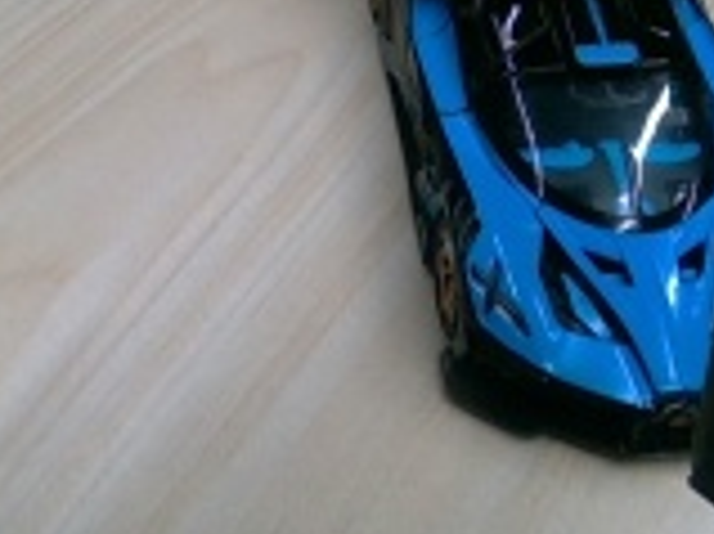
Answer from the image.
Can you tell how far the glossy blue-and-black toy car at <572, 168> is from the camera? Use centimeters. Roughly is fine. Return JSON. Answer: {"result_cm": 18}
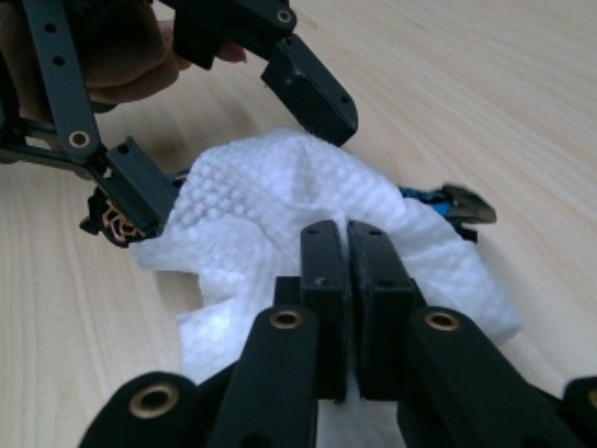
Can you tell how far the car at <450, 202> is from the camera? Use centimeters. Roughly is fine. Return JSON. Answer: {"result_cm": 15}
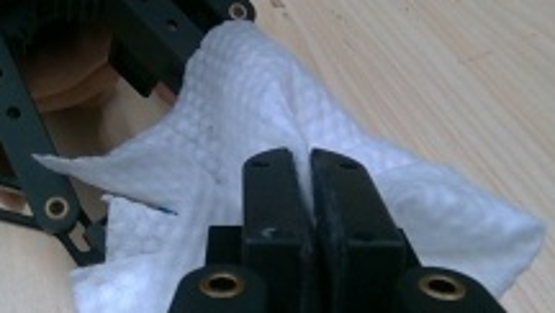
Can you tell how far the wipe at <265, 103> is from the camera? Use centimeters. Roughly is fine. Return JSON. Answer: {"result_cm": 11}
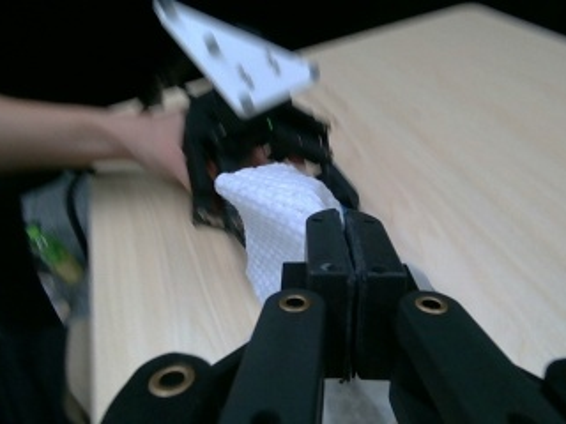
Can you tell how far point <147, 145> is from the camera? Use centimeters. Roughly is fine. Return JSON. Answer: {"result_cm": 32}
